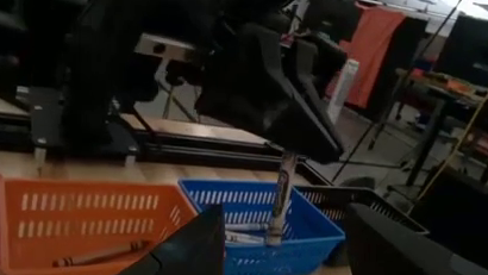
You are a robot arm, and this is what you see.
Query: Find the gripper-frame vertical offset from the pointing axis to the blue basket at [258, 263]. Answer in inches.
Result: Down 6.4in
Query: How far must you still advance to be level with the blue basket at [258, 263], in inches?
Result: 7.9in
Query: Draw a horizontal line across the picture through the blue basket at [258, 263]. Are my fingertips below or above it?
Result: Above
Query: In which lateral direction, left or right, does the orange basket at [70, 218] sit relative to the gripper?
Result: Left
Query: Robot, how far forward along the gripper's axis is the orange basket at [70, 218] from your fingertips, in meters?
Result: 0.197m
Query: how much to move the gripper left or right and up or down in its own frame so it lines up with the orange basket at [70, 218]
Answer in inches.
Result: Left 6.5in and down 4.5in
